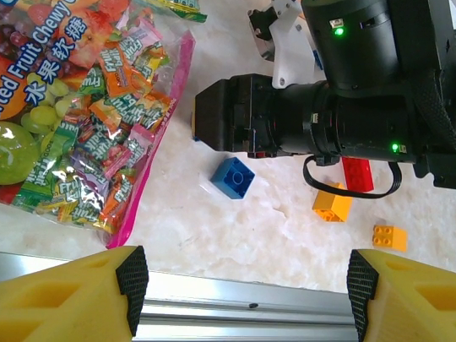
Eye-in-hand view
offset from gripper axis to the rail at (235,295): left by 0.5 inches, then down by 8.8 inches
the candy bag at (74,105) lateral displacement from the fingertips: left by 5.0 inches
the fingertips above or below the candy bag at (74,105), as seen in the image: below
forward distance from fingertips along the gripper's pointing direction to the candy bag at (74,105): 6.2 inches
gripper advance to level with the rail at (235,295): 6.7 inches
